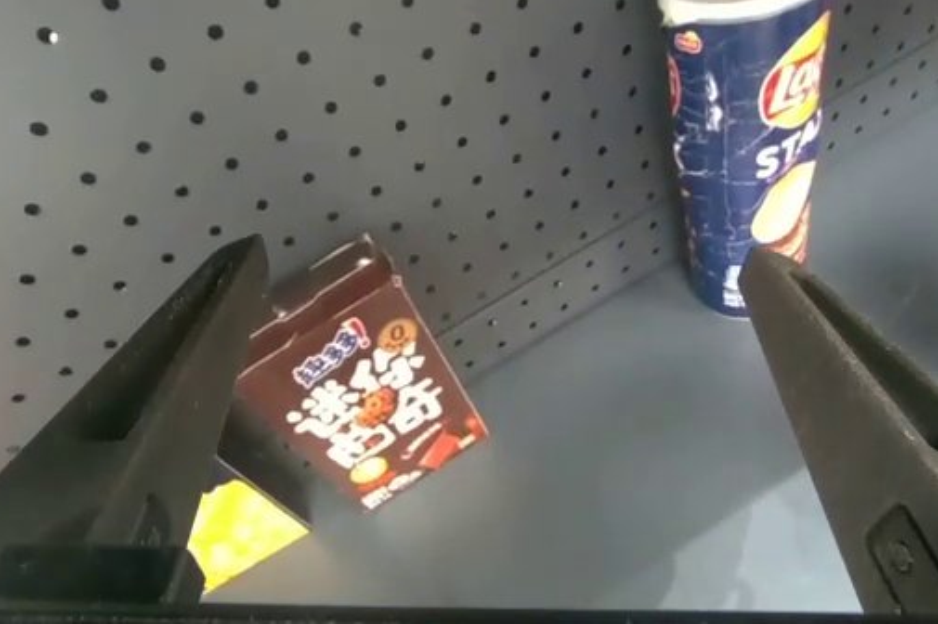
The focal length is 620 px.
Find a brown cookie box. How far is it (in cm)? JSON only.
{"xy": [350, 383], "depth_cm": 30.7}
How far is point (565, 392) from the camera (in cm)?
39.0
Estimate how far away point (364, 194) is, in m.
0.307
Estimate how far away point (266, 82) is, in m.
0.257
